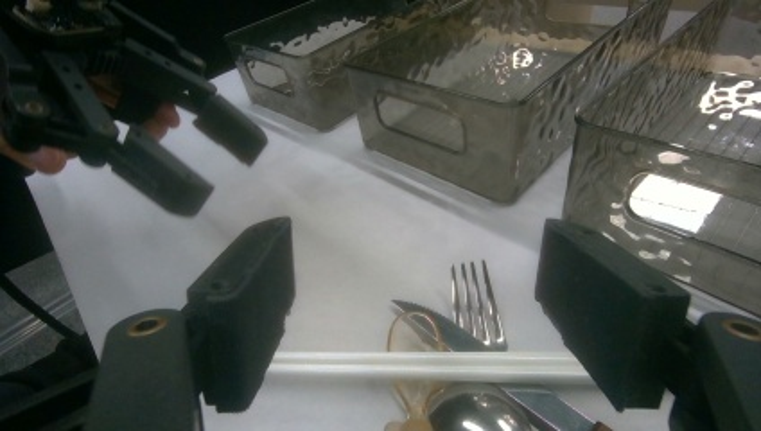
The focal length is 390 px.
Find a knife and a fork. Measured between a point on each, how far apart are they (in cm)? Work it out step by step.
Knife: at (542, 404), depth ≈ 16.5 cm
Fork: at (476, 318), depth ≈ 20.7 cm
Gap across the image ≈ 3.2 cm
Depth gap = 20.7 − 16.5 = 4.2 cm
Total distance = √(gap across the image² + depth gap²) = √(3.2² + 4.2²) = 5.3 cm
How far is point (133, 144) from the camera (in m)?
0.164
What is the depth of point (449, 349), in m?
0.192
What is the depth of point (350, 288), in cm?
23.7
